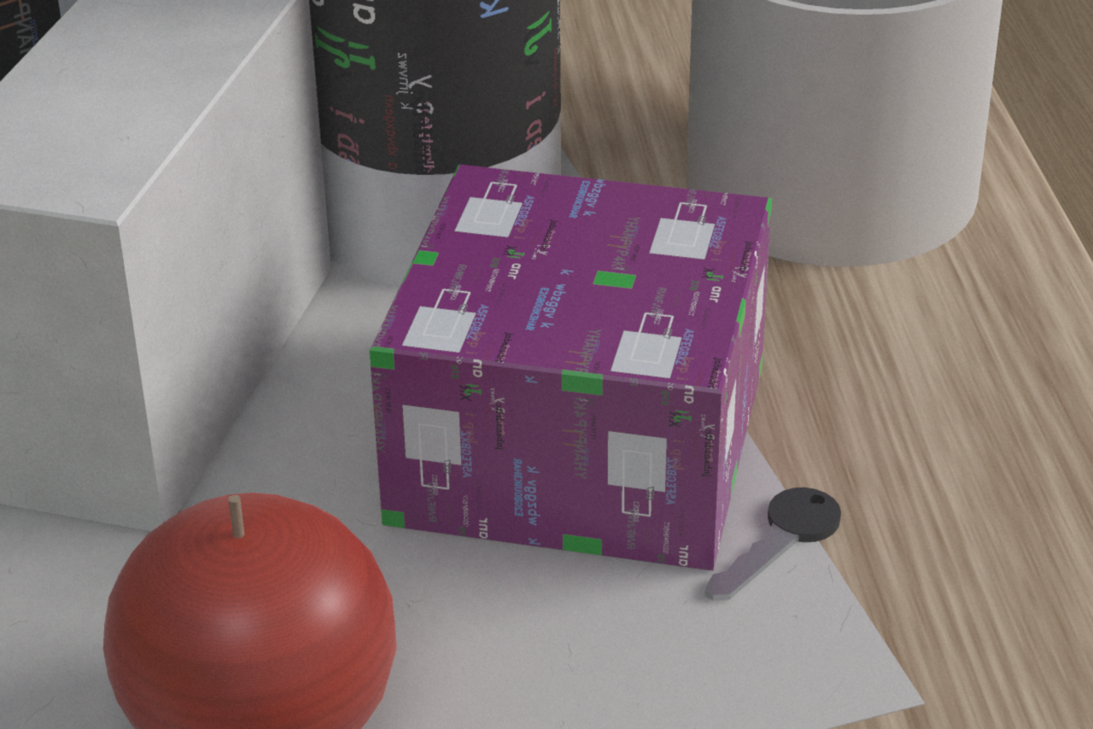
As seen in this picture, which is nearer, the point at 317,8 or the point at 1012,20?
the point at 317,8

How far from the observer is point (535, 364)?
53.6 cm

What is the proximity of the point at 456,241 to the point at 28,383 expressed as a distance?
0.375ft

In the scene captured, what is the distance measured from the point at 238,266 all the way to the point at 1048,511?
0.223m

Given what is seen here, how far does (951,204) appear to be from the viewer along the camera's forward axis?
67.3 cm

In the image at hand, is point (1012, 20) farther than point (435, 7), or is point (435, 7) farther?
point (1012, 20)

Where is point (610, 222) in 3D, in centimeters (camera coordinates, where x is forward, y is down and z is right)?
(58.5, -3.7, 1.7)

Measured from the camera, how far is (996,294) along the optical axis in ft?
2.159

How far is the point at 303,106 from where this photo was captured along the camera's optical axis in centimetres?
62.6

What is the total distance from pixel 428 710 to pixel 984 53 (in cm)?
26.4

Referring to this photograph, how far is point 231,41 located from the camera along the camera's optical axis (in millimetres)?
587

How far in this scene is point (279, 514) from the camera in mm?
490

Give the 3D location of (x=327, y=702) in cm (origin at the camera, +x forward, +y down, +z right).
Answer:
(47.7, 7.2, -4.7)

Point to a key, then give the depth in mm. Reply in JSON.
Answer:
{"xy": [785, 531], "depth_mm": 569}

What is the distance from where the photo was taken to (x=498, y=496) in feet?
1.840

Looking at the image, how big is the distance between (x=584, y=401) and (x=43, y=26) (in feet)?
0.702

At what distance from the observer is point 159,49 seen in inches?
23.00

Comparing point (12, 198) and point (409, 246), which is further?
point (409, 246)
